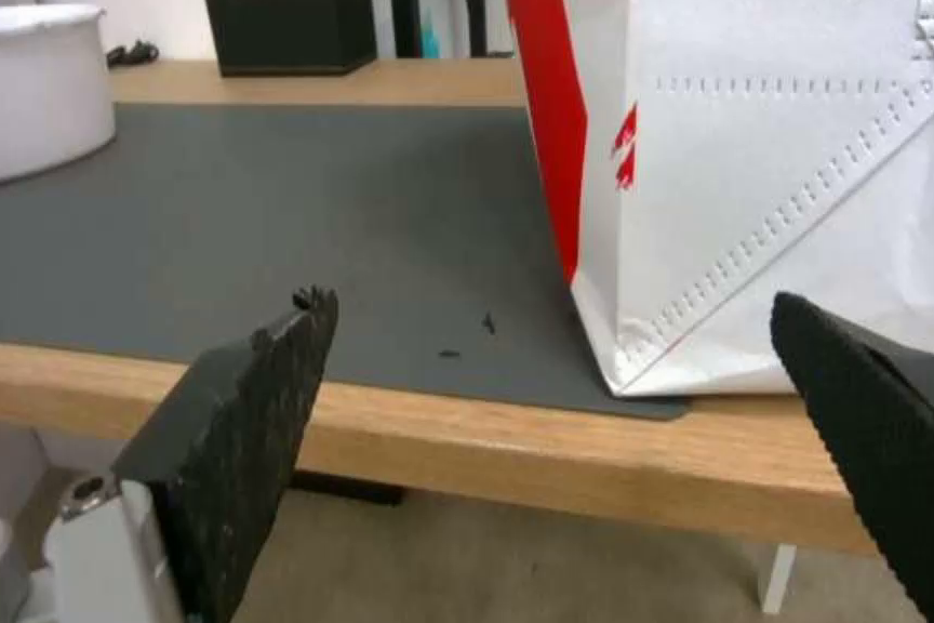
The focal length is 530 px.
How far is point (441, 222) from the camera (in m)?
0.369
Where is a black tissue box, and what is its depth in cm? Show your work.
Position in the image: (279, 26)
Edges: (212, 31), (373, 23)
Span in pixels = √((373 − 212)² + (31 − 23)²) = 161 px
Real span ≈ 22.8 cm
Distance = focal length × real span ÷ span in pixels = 530 × 22.8 ÷ 161 = 75.1 cm
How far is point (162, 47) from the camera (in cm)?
92.5
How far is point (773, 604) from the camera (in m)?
1.055
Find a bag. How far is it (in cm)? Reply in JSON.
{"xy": [783, 105], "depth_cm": 18.3}
